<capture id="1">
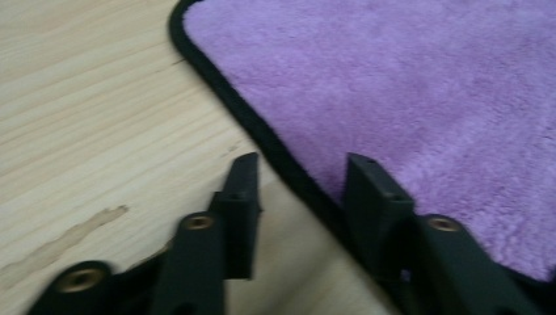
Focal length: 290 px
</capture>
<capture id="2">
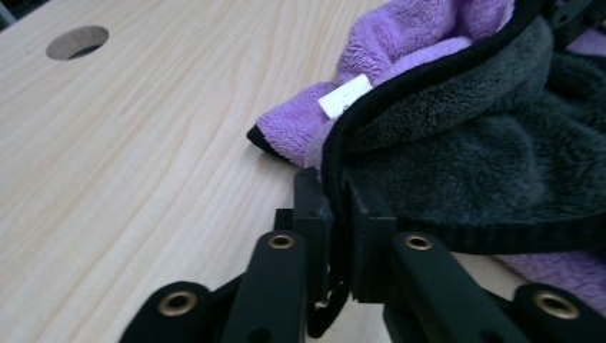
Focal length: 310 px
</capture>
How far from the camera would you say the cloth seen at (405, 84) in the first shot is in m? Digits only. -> 0.143
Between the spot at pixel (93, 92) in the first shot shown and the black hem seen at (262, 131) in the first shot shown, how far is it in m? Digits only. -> 0.085
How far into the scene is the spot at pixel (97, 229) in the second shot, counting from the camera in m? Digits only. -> 0.157
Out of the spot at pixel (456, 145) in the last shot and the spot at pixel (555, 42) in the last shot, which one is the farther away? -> spot at pixel (555, 42) in the last shot
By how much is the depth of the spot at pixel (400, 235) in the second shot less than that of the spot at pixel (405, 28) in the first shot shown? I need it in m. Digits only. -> 0.088
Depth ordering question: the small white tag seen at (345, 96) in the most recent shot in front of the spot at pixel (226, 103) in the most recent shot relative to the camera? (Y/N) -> Y
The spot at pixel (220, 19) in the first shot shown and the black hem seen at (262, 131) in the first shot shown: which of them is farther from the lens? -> spot at pixel (220, 19) in the first shot shown
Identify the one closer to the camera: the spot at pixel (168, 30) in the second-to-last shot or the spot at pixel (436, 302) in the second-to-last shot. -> spot at pixel (436, 302) in the second-to-last shot
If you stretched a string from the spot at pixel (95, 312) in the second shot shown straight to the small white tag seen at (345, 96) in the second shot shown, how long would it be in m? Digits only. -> 0.153
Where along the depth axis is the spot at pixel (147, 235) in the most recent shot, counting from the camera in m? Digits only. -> 0.154
